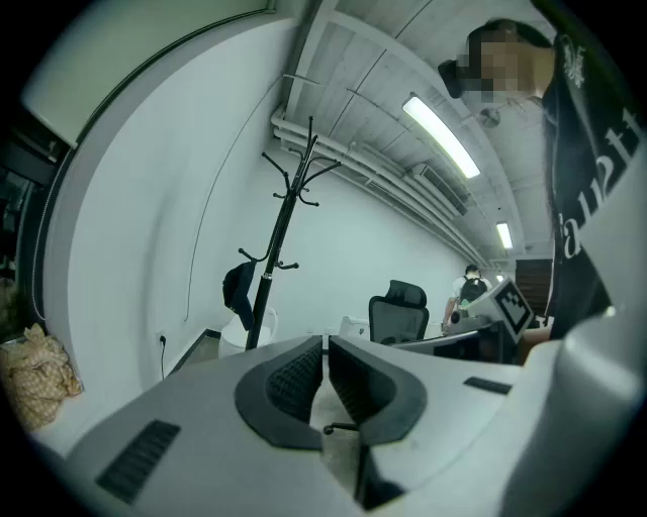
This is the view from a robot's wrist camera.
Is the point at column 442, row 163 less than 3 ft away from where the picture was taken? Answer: No.
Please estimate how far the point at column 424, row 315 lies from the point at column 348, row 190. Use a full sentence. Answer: From the point at column 424, row 315 to the point at column 348, row 190 it is 6.3 ft.
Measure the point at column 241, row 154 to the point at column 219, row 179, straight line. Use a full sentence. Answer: The vector from the point at column 241, row 154 to the point at column 219, row 179 has a length of 1.3 ft.
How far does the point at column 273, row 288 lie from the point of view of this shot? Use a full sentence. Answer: The camera is separated from the point at column 273, row 288 by 5.8 ft.
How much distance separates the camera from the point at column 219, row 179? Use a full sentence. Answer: The estimated depth of the point at column 219, row 179 from the camera is 3.2 ft.
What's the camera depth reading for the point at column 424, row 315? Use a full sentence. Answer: Seen from the camera, the point at column 424, row 315 lies at a depth of 3.4 ft.
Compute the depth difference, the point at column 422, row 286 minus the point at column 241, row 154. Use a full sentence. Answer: The distance from the camera to the point at column 422, row 286 exceeds that to the point at column 241, row 154 by 5.1 ft.
